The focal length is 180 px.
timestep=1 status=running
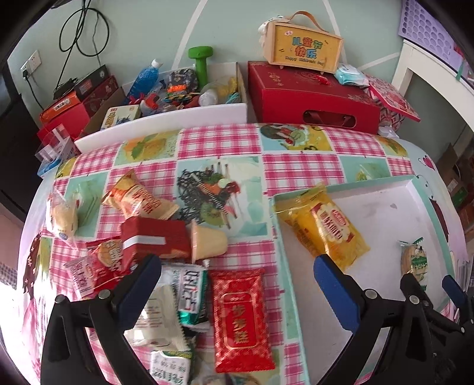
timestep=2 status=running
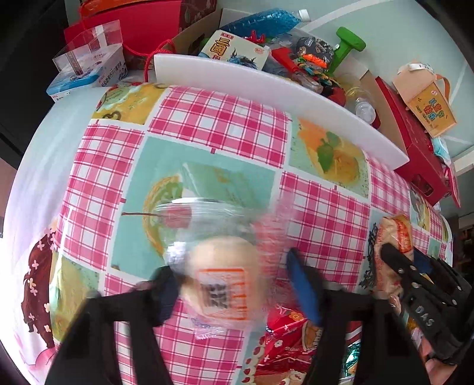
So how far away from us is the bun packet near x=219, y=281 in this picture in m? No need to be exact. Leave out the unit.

0.10

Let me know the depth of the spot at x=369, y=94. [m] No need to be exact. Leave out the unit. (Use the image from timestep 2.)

0.24

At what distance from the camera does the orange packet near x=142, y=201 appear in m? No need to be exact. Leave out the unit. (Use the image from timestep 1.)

0.19

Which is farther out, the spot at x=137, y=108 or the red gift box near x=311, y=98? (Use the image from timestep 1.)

spot at x=137, y=108

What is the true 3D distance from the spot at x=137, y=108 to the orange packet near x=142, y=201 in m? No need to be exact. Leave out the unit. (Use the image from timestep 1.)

0.35

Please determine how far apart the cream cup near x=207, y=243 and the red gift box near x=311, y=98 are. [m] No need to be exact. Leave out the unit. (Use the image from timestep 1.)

0.36

